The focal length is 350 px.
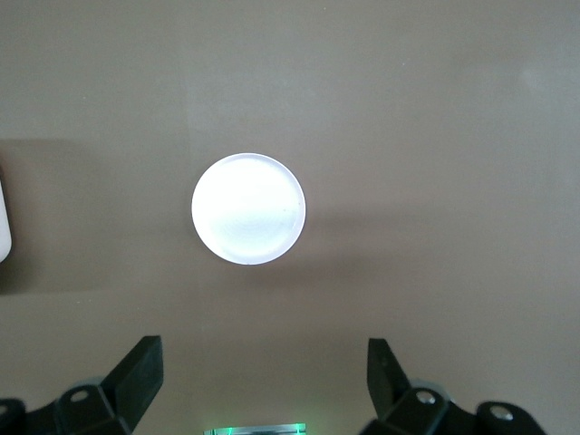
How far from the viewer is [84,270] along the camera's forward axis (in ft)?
1.976

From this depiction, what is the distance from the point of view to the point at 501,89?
22.49 inches

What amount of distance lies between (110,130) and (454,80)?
56.2cm

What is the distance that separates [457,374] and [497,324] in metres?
0.124

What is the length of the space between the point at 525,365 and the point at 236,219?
61.9 centimetres

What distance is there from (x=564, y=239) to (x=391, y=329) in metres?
0.349

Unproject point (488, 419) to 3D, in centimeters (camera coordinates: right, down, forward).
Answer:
(5.3, 5.5, 9.5)

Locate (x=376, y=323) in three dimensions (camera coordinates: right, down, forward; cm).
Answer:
(15.5, 19.2, 64.3)

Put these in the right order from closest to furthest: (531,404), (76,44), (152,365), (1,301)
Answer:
1. (152,365)
2. (76,44)
3. (1,301)
4. (531,404)

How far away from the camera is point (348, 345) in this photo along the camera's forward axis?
649mm

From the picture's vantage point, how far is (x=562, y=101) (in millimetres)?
579

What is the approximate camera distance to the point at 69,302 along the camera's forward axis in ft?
2.008

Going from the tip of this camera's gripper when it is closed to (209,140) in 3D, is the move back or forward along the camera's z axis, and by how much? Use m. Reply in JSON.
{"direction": "forward", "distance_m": 0.405}

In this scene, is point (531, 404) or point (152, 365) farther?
point (531, 404)

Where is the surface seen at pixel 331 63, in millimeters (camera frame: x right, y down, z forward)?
(62, -246, 554)

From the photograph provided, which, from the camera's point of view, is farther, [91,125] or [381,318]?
[381,318]

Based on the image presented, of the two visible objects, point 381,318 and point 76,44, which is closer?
point 76,44

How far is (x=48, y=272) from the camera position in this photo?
60.0cm

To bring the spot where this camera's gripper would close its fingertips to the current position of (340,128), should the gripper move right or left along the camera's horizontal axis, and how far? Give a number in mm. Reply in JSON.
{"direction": "right", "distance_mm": 90}

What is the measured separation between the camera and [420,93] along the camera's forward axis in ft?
1.863

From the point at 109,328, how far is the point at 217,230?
0.889ft

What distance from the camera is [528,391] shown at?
684mm

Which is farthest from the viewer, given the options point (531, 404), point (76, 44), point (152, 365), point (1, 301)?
point (531, 404)

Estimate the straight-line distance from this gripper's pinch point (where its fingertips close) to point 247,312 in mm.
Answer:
482

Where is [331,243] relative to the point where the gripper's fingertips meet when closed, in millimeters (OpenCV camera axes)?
(79, -18, 446)

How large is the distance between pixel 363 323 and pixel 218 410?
0.322 m

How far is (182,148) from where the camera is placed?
57.0cm
